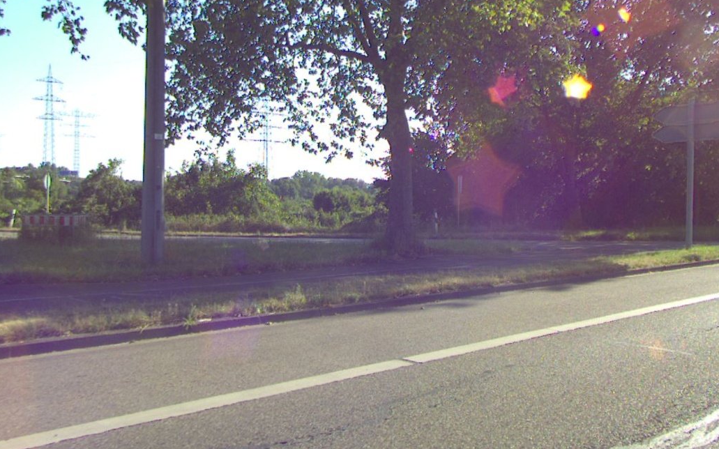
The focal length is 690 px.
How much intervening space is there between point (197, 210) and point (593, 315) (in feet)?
107

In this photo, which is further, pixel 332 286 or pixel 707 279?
pixel 707 279

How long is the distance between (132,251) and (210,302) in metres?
10.4

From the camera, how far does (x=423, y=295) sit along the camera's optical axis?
10.8m

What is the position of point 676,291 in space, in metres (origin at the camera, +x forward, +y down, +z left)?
(12.09, 1.08, -5.29)

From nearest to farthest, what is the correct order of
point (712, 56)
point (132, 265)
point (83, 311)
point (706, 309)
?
point (83, 311) < point (706, 309) < point (132, 265) < point (712, 56)

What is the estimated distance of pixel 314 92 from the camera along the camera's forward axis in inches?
867

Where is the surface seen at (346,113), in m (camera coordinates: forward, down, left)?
(22.34, -3.45, 0.47)

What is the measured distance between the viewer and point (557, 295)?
11.3m

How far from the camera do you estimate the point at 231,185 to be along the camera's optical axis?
40.0 metres

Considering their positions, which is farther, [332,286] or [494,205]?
[494,205]

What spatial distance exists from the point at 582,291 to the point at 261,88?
12.8 m

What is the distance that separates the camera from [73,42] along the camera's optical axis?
12900mm

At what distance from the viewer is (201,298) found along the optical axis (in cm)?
910

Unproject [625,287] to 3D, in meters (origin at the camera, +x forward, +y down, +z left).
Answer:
(12.64, 1.06, -4.68)

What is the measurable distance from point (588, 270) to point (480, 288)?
382 cm

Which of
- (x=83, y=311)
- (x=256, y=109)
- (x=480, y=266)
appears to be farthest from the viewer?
(x=256, y=109)

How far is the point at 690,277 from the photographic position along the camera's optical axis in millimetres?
14656

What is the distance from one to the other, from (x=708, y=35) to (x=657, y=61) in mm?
2966

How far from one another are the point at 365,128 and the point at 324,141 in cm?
124

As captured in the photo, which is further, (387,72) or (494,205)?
(494,205)

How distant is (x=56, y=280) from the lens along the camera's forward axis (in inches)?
450

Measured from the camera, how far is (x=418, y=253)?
1768 centimetres
